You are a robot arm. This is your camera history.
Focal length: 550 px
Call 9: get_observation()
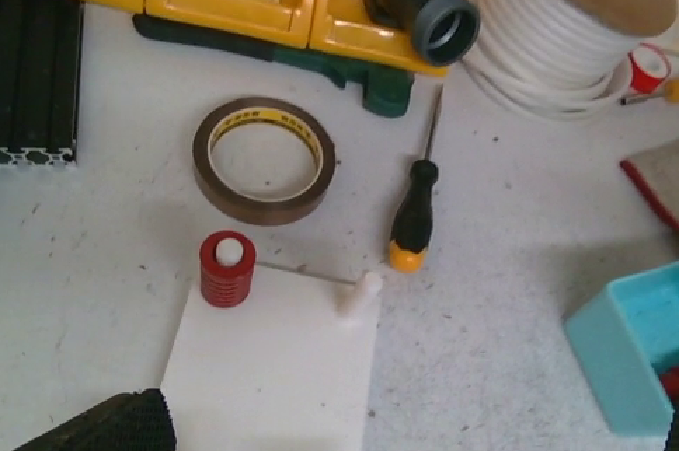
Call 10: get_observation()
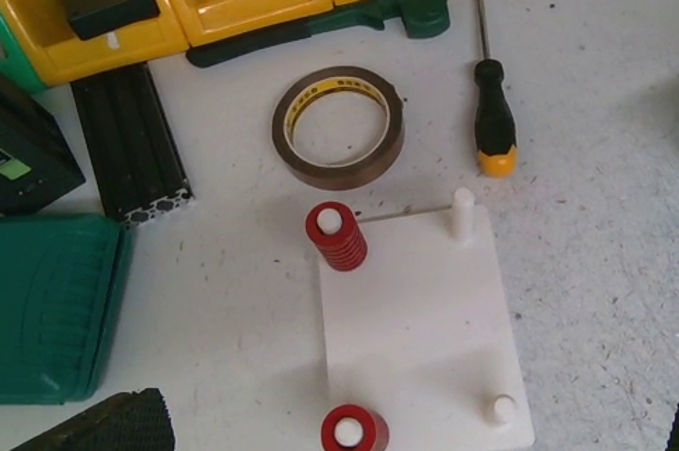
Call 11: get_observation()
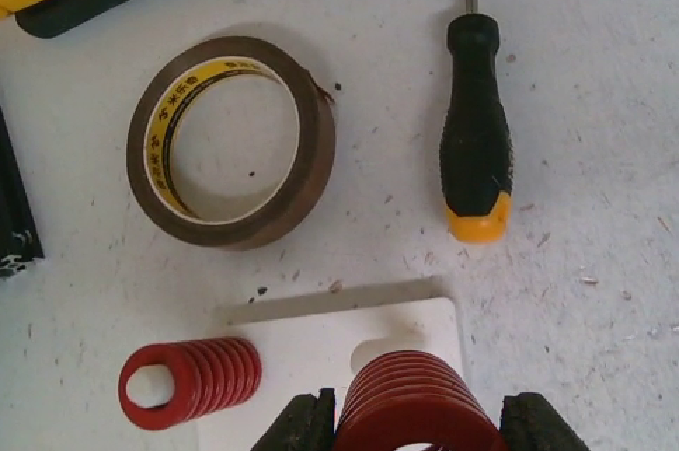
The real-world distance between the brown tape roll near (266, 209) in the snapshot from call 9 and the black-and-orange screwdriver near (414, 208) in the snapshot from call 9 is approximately 10.6 cm.
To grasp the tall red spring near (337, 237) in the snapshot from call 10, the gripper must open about 2.7 cm.
